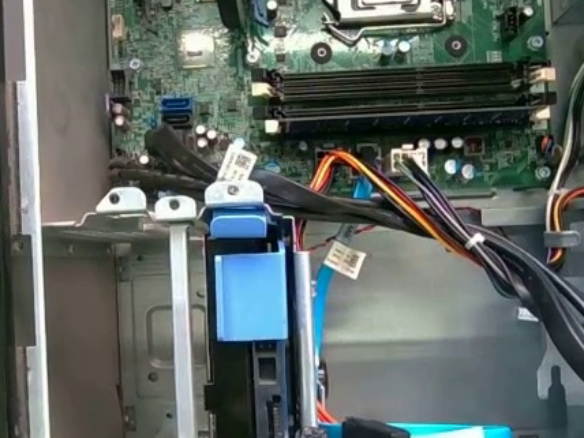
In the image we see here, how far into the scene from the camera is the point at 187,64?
0.308m

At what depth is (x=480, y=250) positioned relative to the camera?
9.75 inches

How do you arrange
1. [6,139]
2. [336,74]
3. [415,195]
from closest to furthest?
[6,139]
[415,195]
[336,74]

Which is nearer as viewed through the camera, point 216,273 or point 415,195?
point 216,273

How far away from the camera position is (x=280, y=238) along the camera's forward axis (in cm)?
17.1

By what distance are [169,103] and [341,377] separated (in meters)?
0.186

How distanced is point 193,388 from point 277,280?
43 millimetres

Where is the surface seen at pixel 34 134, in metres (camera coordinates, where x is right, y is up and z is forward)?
(-0.074, 0.025, 0.152)

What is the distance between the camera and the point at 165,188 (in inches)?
10.25

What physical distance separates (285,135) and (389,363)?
0.145m

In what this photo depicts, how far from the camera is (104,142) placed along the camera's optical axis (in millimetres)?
288

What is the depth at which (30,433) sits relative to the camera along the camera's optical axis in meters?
0.145

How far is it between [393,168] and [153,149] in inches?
4.89

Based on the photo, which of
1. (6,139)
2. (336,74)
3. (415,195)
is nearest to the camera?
(6,139)

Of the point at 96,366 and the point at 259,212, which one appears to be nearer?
the point at 259,212

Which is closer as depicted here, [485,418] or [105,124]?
[105,124]

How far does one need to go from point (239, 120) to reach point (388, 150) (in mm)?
84

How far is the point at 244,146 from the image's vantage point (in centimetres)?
30.4

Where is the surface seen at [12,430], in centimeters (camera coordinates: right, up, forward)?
(-7.7, -5.8, 14.0)

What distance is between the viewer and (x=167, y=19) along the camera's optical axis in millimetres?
310

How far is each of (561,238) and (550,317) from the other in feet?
0.250

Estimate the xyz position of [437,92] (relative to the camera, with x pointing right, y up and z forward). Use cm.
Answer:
(7.8, 6.8, 30.3)

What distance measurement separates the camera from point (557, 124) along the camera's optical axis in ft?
1.043
